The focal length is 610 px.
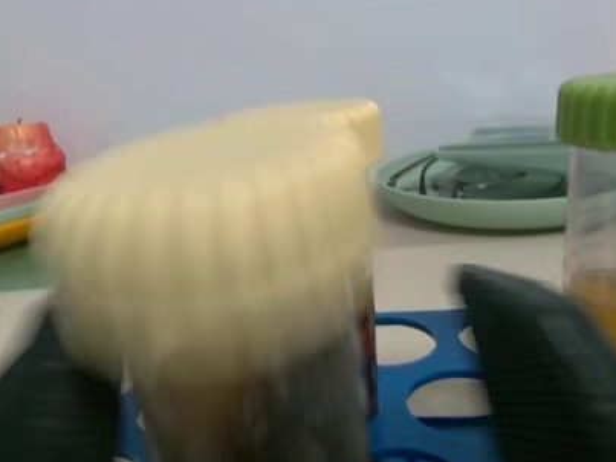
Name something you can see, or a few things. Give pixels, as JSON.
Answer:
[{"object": "cream-capped tube", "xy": [230, 325]}]

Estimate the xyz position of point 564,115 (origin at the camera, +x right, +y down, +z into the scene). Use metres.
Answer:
(0.052, -0.023, 0.129)

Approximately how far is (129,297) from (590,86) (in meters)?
0.104

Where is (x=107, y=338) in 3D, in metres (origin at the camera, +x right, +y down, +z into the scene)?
(-0.021, 0.012, 0.063)

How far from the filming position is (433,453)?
0.442ft

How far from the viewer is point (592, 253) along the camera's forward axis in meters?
0.134

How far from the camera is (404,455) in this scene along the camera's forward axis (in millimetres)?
137

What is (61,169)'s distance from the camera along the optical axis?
1.763 feet

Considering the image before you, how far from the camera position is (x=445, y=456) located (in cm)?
13.3

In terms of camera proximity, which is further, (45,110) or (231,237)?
(45,110)

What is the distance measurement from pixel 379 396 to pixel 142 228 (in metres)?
0.111

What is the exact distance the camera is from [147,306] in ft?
0.195

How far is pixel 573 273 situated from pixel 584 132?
0.107 ft

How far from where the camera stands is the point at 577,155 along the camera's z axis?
13.0 centimetres

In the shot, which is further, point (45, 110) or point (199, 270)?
point (45, 110)

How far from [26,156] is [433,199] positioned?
342 mm

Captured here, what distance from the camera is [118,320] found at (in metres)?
0.061
